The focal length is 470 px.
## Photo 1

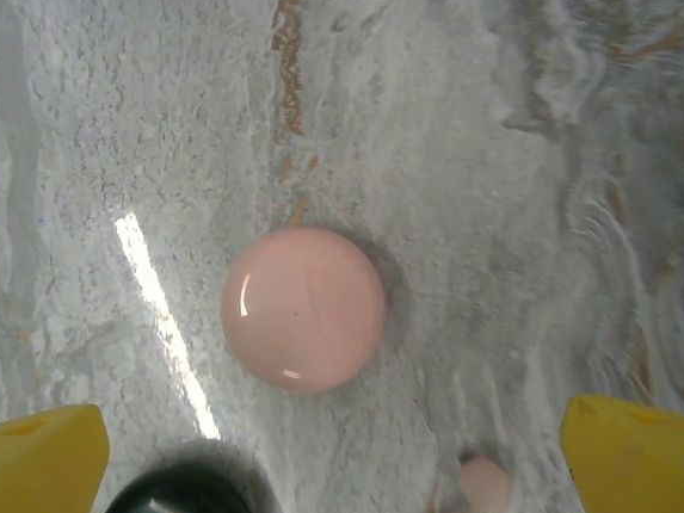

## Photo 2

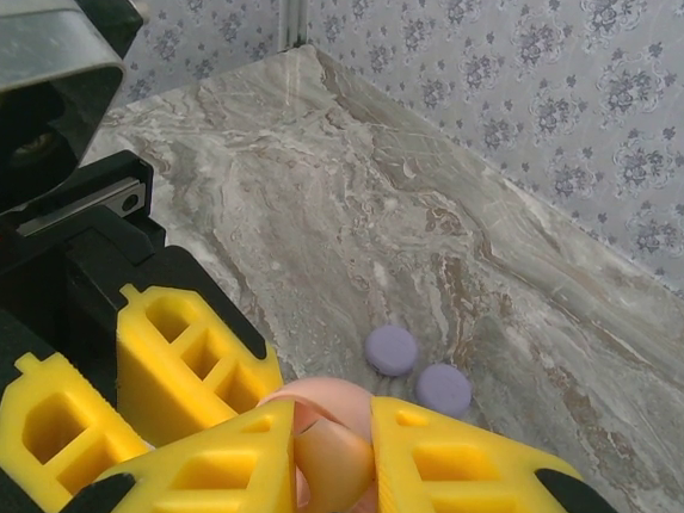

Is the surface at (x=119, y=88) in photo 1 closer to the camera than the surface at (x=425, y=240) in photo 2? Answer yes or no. Yes.
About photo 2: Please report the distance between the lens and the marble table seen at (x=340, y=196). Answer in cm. 58.2
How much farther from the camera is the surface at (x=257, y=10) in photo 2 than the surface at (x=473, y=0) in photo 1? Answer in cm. 62.8
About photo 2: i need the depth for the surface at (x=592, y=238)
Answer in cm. 58.8
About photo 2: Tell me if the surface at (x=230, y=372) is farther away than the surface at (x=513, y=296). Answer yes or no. No.
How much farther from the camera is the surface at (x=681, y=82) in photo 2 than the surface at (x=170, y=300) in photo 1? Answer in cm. 30.7
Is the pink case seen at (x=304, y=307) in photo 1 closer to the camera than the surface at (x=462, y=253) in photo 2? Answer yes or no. Yes.
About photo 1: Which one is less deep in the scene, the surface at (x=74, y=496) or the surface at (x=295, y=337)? surface at (x=74, y=496)
